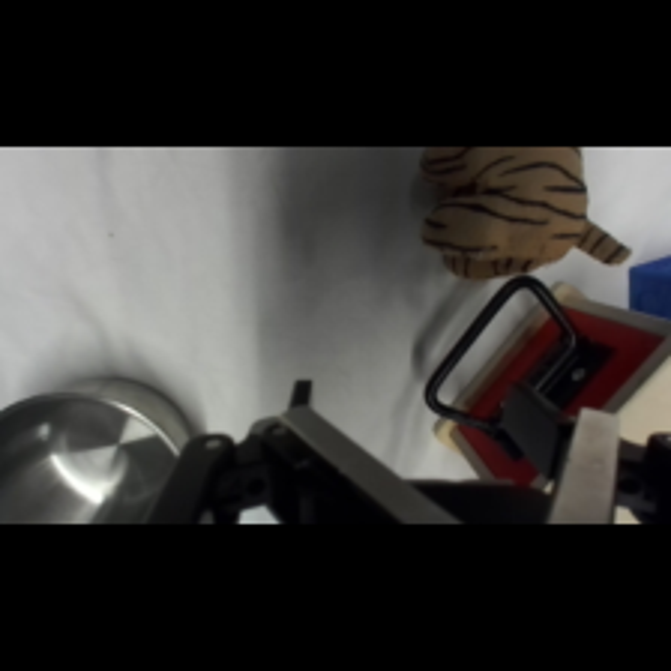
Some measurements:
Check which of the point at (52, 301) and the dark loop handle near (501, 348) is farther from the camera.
the dark loop handle near (501, 348)
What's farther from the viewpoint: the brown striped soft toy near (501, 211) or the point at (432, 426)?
the point at (432, 426)
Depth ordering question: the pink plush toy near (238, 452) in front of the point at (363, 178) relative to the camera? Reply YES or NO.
I can't answer that: there isn't a pink plush toy in the photo.
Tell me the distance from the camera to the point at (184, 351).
26.0 cm
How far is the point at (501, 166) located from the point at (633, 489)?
15.9 cm
